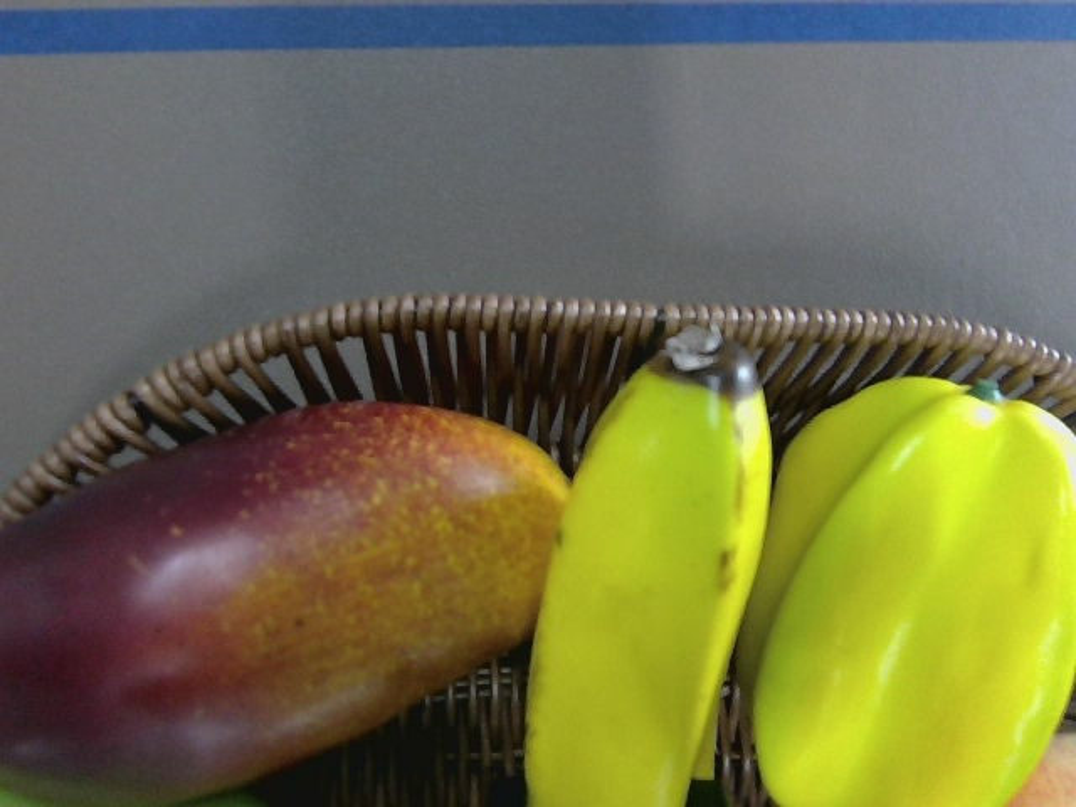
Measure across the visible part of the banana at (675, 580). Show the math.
Actual size ≈ 3.0 cm
Edge pixels: (553, 554), (746, 595)
Apparent size = √((746 − 553)² + (595 − 554)²) = 197 px
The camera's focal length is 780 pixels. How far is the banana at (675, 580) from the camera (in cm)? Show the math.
Distance = focal length × actual size / apparent size = 780 × 3.0 / 197 = 11.9 cm
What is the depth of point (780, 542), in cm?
14.5
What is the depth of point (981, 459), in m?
0.136
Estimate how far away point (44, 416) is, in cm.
18.5
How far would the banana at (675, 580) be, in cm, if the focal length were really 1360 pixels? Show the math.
Distance = focal length × actual size / apparent size = 1360 × 3.0 / 197 = 20.7 cm
